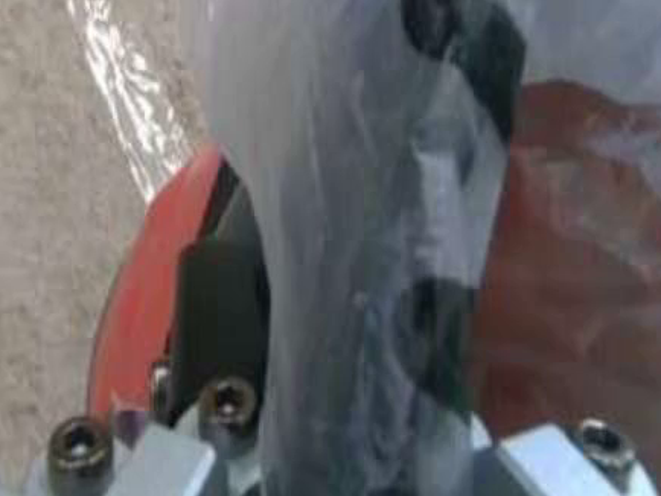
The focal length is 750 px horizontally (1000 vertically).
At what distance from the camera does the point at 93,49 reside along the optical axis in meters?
0.462

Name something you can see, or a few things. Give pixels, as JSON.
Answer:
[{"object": "bin", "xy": [614, 273]}]

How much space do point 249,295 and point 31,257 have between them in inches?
13.39

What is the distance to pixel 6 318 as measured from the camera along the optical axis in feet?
1.337

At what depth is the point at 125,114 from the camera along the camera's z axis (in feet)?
1.527

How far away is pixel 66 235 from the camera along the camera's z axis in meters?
0.432

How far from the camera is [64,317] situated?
42.4cm

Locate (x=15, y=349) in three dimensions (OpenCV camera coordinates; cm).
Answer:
(-18.1, 4.4, 40.7)

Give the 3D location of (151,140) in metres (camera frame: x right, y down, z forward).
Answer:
(-0.117, -0.053, 0.472)

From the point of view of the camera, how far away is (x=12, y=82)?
432mm

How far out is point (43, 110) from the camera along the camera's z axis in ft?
1.440

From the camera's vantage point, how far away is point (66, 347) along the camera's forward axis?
421 mm
